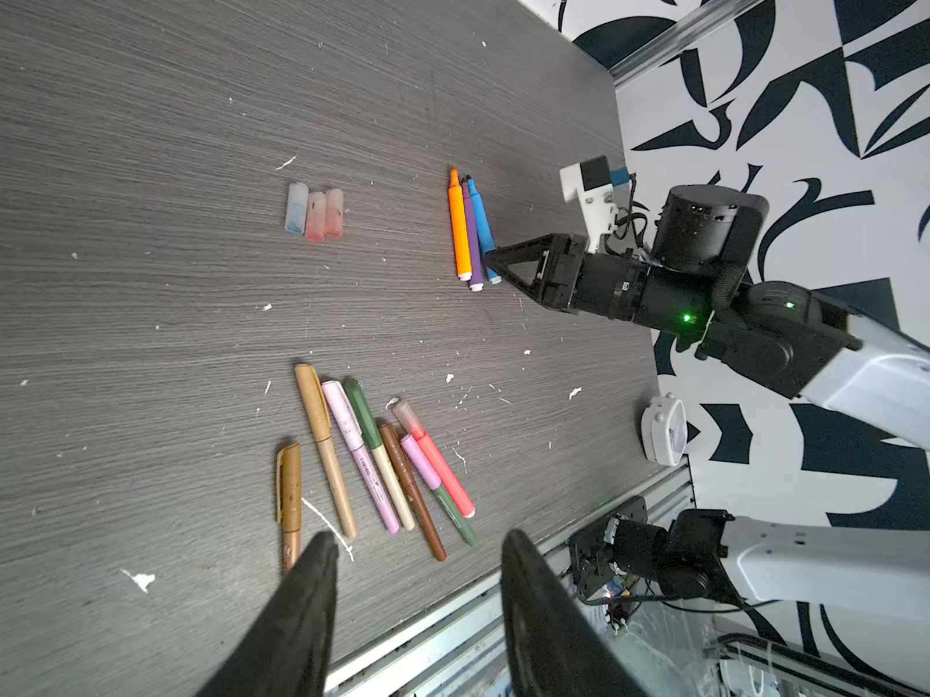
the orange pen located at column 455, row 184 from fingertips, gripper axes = 5 cm right, 3 cm up and 40 cm forward
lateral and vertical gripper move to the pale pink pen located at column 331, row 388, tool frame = 7 cm left and 9 cm down
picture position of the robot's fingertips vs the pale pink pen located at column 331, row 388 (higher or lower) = lower
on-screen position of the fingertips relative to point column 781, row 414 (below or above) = below
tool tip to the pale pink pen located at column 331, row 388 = 23 cm
